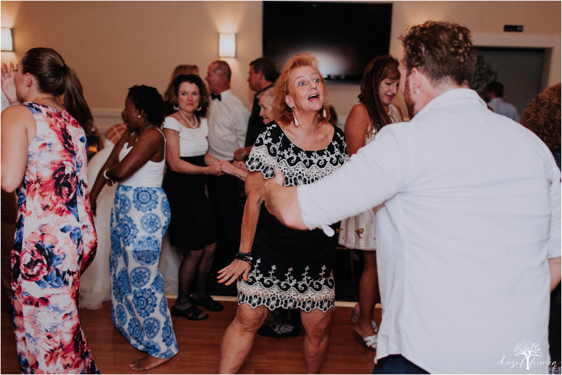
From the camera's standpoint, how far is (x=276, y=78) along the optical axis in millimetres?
4367

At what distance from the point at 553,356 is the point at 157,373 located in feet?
6.38

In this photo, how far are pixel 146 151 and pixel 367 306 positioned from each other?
1.61 meters

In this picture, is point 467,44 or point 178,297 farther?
point 178,297

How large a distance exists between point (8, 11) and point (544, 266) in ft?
21.8

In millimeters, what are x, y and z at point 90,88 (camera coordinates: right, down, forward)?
(-2522, -1312, 5566)

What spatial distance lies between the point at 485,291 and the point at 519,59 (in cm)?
567

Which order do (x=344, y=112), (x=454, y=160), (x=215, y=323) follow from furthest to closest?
1. (x=344, y=112)
2. (x=215, y=323)
3. (x=454, y=160)

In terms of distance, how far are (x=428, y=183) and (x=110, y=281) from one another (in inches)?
102

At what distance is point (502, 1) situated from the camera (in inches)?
210

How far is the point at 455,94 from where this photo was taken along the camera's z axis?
103 centimetres

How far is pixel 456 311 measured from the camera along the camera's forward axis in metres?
0.99

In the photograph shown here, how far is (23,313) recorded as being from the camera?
1.70 metres

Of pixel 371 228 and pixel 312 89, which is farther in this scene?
pixel 371 228

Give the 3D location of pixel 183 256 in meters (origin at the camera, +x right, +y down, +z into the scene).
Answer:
(-0.71, 0.50, 3.06)

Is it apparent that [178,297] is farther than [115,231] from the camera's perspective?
Yes

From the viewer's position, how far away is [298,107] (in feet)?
6.45

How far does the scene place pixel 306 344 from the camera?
207 centimetres

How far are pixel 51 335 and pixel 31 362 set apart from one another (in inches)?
5.9

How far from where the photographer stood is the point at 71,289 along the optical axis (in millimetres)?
1763

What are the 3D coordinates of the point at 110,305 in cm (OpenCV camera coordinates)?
(-127, 88, 314)

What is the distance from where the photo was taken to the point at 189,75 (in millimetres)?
2879

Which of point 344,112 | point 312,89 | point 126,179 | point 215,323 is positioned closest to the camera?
point 312,89
